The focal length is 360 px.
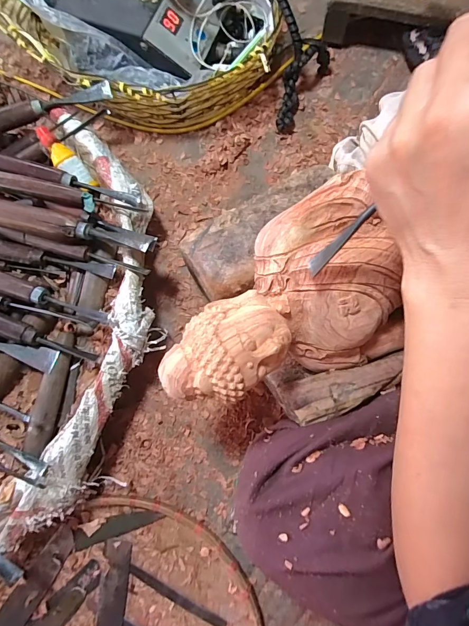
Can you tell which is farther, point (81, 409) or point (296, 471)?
point (81, 409)

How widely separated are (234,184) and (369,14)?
0.853ft

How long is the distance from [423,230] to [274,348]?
0.115 metres

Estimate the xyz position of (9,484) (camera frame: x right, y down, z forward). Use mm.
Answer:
(-188, 143, 315)

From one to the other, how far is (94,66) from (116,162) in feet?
0.458

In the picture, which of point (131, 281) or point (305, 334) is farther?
point (131, 281)

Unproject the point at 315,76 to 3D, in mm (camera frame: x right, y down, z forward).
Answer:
(106, -312, 466)

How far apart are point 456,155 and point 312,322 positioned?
0.504ft

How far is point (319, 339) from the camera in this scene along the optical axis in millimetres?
281

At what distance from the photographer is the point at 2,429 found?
0.342 m

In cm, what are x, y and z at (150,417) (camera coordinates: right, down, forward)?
(-8.8, 11.0, 39.3)

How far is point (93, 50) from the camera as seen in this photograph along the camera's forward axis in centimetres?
40.5

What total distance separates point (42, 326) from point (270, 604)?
349 mm

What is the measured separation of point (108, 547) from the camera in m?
0.370

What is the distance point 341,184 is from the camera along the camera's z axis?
0.887 ft

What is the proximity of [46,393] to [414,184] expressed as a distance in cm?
32.7

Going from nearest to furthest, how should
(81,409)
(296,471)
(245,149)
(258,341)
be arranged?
1. (258,341)
2. (296,471)
3. (81,409)
4. (245,149)

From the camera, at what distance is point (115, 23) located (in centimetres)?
38.2

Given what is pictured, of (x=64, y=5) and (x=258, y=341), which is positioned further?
(x=64, y=5)

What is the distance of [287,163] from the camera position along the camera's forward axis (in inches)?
17.47

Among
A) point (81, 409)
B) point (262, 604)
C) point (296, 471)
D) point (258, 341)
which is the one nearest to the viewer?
point (258, 341)

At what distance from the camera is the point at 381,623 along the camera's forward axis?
0.264 m

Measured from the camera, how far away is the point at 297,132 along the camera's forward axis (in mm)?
455
